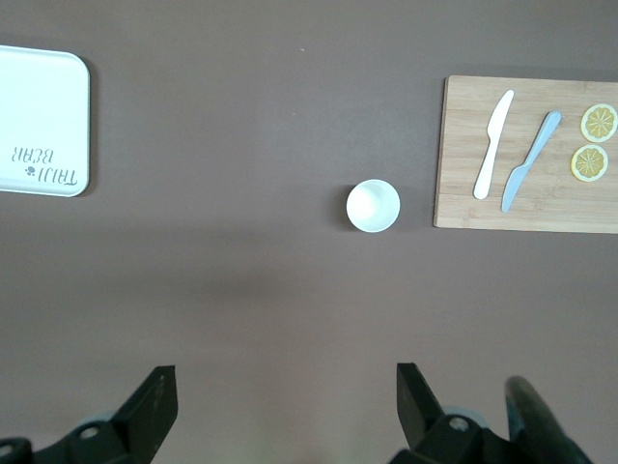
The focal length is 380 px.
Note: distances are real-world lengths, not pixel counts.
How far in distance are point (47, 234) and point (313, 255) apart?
1.452 feet

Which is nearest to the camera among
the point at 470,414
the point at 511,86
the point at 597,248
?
the point at 511,86

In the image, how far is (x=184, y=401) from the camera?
661mm

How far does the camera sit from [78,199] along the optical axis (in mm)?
608

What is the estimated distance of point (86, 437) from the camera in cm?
10.1

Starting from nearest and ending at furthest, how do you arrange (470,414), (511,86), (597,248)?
(511,86), (597,248), (470,414)

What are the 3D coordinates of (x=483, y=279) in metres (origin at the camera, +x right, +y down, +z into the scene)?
(0.295, 0.079, 0.638)

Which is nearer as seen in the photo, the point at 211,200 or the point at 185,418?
the point at 211,200

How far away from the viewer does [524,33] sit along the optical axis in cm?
58.1

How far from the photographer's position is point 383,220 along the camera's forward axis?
1.839 feet

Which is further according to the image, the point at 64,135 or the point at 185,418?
the point at 185,418

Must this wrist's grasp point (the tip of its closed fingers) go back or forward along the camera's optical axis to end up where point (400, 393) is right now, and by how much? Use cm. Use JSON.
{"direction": "back", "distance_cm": 2.2}

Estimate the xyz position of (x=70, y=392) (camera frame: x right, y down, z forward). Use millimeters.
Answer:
(-426, 282, 656)

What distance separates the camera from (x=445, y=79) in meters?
0.589

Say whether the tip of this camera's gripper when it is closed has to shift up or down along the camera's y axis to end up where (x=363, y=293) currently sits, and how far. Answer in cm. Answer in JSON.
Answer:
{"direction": "down", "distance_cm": 4.2}

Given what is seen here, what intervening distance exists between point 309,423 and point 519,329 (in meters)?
0.408

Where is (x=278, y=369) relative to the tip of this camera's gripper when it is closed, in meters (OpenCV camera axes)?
(-0.046, 0.179, 0.491)

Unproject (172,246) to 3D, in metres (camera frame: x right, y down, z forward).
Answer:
(-0.231, 0.021, 0.621)

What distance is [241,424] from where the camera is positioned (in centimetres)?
67.0

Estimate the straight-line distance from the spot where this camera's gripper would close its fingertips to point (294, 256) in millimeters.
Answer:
464

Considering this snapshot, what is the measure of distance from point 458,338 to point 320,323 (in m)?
0.244

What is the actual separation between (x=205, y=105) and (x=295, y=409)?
0.541 meters

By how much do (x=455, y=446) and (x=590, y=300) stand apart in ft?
2.343

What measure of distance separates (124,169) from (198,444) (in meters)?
0.501

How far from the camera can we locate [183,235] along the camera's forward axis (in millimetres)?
619

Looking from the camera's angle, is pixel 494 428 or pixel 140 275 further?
pixel 494 428

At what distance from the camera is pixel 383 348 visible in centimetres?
65.3
